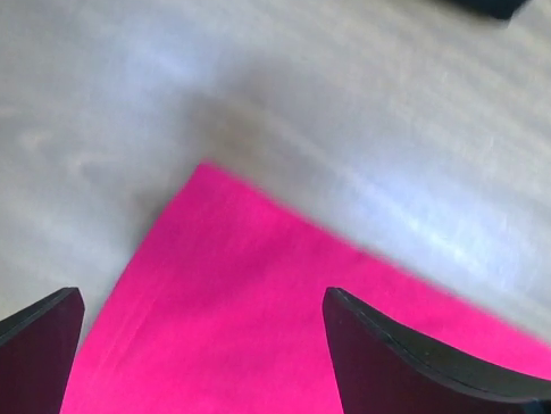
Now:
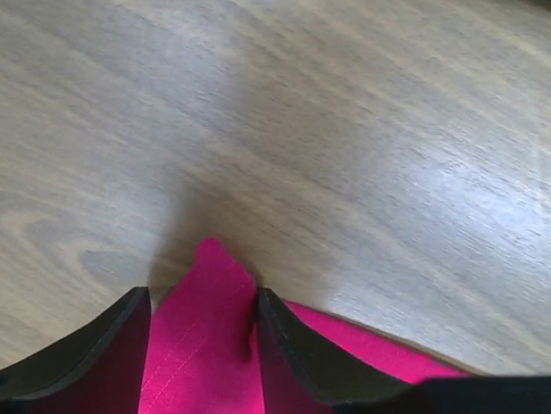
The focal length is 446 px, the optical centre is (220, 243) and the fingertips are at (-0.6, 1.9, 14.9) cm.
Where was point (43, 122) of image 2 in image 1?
[59, 59]
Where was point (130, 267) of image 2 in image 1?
[128, 174]
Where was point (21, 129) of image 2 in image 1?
[40, 65]
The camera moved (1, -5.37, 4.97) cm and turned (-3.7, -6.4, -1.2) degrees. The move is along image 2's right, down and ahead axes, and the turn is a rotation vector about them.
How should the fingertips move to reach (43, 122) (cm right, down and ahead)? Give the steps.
In image 1: (59, 59)
Lens distortion: small
Corrected for the turn = (59, 59) rotated by (3.7, 6.4, 1.2) degrees = (114, 28)
Disparity in y = 28 - 122 = -94 px
Pixels from centre = 28 - 243 = -215 px
Depth = (focal length * move down - pixels from centre * move ahead) / disparity = (446 * (-5.37) - (-215) * 4.97) / (-94) = (-2395.02 - (-1068.55)) / (-94) = -1326.47 / (-94) = 14.1 cm
Right of the camera = (x - centre x) * depth / focal length = (43 - 220) * 14.1 / 446 = -5.6 cm
Down from the camera = (y - centre y) * depth / focal length = (122 - 243) * 14.1 / 446 = -3.8 cm
From the fingertips = (right, down, depth) - fingertips = (-5.6, -3.8, 14.1) - (-0.6, 1.9, 14.9) = (-5.0, -5.7, -0.8) cm
Would the fingertips close on that exact spot? no
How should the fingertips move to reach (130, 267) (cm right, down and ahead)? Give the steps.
In image 1: (128, 174)
Lens distortion: small
Corrected for the turn = (128, 174) rotated by (3.7, 6.4, 1.2) degrees = (180, 144)
Disparity in y = 144 - 267 = -123 px
Pixels from centre = 144 - 243 = -99 px
Depth = (focal length * move down - pixels from centre * move ahead) / disparity = (446 * (-5.37) - (-99) * 4.97) / (-123) = (-2395.02 - (-492.03)) / (-123) = -1902.99 / (-123) = 15.5 cm
Right of the camera = (x - centre x) * depth / focal length = (130 - 220) * 15.5 / 446 = -3.1 cm
Down from the camera = (y - centre y) * depth / focal length = (267 - 243) * 15.5 / 446 = 0.8 cm
From the fingertips = (right, down, depth) - fingertips = (-3.1, 0.8, 15.5) - (-0.6, 1.9, 14.9) = (-2.5, -1.1, 0.6) cm
Would the fingertips close on that exact spot? maybe
